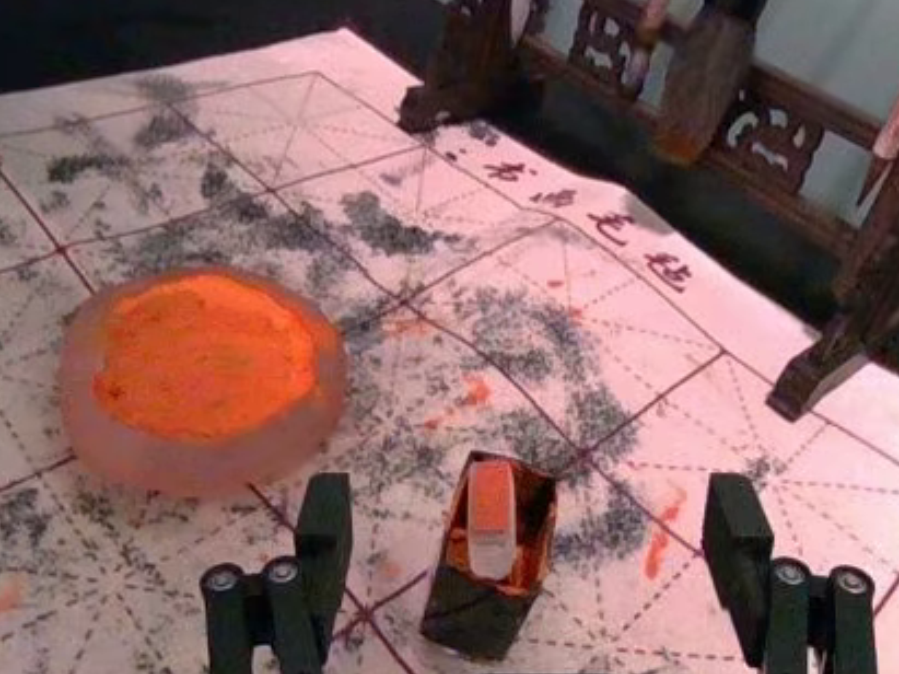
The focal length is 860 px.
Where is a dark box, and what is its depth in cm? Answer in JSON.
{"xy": [480, 622], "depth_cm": 22.3}
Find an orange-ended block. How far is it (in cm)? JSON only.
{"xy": [493, 502], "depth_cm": 19.4}
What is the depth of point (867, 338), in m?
0.353
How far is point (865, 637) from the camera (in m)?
0.127
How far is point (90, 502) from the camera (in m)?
0.255
